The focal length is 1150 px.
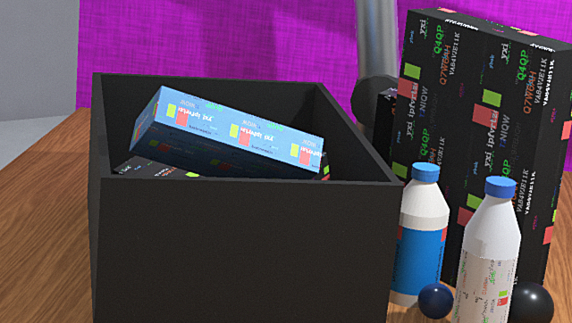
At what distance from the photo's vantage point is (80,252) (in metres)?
1.341

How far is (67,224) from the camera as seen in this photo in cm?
142.0

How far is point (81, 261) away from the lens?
4.321 ft

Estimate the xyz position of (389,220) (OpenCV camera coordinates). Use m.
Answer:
(0.104, 0.060, 1.160)

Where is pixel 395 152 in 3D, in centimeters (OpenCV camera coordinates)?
(13.3, -1.1, 138.8)

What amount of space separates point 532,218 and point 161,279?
41.4cm

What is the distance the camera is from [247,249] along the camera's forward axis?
3.748 feet

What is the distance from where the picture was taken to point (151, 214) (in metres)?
1.113

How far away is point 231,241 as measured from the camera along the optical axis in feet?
3.729

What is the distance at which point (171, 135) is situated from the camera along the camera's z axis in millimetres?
1152

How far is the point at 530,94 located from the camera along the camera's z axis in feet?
3.996

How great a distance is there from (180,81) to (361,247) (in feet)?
1.390

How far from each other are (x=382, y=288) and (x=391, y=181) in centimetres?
11.4

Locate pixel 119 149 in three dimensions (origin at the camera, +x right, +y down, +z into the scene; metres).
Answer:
(-0.216, -0.016, 1.493)

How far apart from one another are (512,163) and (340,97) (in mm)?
630

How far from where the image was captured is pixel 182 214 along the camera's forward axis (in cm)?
111.8

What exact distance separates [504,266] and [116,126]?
0.569 meters
